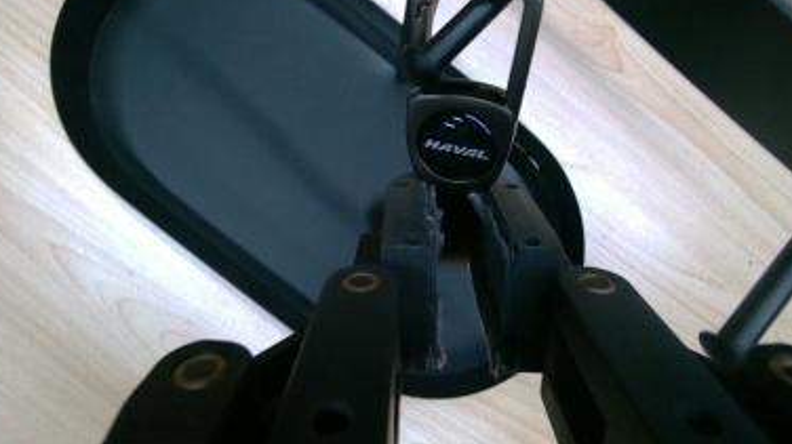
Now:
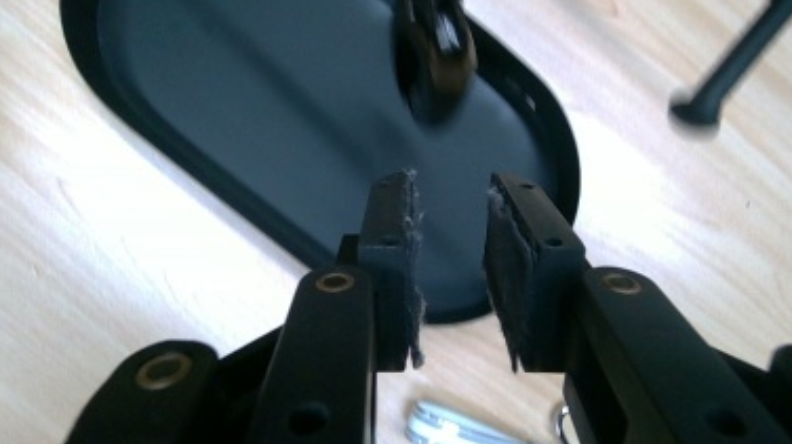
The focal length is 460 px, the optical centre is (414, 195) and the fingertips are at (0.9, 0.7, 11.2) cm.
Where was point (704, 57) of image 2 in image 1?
[710, 114]
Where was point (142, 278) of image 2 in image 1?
[138, 344]
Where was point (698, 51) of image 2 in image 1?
[704, 107]
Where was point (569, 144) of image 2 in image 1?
[570, 200]
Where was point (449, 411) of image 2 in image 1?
out of view
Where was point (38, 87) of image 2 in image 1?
[28, 148]
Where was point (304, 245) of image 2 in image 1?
[301, 310]
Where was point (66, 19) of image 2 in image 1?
[55, 77]
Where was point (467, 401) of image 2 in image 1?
out of view
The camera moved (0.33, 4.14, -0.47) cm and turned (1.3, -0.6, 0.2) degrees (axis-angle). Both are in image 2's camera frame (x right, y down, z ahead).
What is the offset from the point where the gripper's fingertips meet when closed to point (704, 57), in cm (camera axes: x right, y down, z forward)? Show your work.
Same point in image 1: (710, 114)
Lens distortion: small
Corrected for the turn = (710, 114) rotated by (-1.3, 0.6, -0.2) degrees = (715, 123)
Parallax in y = 123 - 57 = 66 px
Pixels from centre = 123 - 195 = -72 px
Depth = (focal length * move down - pixels from centre * move ahead) / parallax = (460 * 4.14 - (-72) * (-0.47)) / 66 = (1904.4 - 33.84) / 66 = 1870.56 / 66 = 28.3 cm
Right of the camera ≈ 18.1 cm
Down from the camera ≈ -8.6 cm
Offset = (right, down, depth) - fingertips = (18.1, -8.6, 28.3) - (0.9, 0.7, 11.2) = (17.2, -9.3, 17.1) cm
Between the fingers? no
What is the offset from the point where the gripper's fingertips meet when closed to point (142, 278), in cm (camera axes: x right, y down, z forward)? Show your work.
Same point in image 1: (138, 344)
Lens distortion: small
Corrected for the turn = (138, 344) rotated by (-1.3, 0.6, -0.2) degrees = (143, 356)
Parallax in y = 356 - 278 = 78 px
Pixels from centre = 356 - 195 = 161 px
Depth = (focal length * move down - pixels from centre * move ahead) / parallax = (460 * 4.14 - 161 * (-0.47)) / 78 = (1904.4 - (-75.67)) / 78 = 1980.07 / 78 = 25.4 cm
Right of the camera ≈ -15.2 cm
Down from the camera ≈ 4.7 cm
Offset = (right, down, depth) - fingertips = (-15.2, 4.7, 25.4) - (0.9, 0.7, 11.2) = (-16.1, 4.0, 14.2) cm
Between the fingers? no
